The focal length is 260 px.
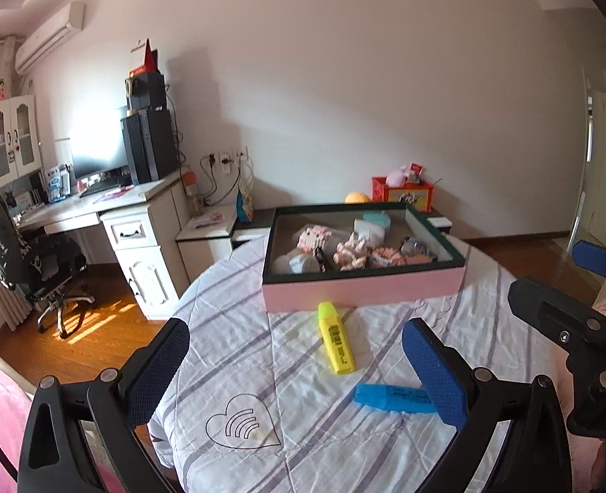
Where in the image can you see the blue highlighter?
(391, 396)

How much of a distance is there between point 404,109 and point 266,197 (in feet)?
3.352

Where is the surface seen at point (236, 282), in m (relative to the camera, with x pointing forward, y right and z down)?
(0.386, -0.102, 0.057)

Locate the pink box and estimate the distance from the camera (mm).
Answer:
[362,290], 318 mm

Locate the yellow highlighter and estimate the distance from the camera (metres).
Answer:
(336,338), 0.269 metres

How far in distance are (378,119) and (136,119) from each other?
4.298 feet

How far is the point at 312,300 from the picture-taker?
322mm

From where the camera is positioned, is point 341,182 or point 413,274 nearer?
point 413,274

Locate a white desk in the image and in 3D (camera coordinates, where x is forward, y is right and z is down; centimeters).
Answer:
[91,208], at (91.8, -101.7, -18.2)

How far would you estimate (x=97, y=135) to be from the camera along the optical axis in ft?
3.586

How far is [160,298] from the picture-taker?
118.2 cm

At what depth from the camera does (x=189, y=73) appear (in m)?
1.133

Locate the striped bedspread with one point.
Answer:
[258,388]

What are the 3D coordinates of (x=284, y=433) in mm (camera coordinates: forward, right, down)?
(182, -15, 164)

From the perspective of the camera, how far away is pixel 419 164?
4.832 ft

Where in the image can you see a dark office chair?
[28, 258]

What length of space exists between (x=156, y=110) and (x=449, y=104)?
5.680ft

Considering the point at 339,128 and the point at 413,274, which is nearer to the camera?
the point at 413,274

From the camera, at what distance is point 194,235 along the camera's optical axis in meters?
1.204

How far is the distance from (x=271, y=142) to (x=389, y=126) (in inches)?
28.05

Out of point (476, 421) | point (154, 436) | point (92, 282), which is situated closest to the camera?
point (476, 421)

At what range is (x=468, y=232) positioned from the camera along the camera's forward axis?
1723mm

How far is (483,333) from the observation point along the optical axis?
0.834ft
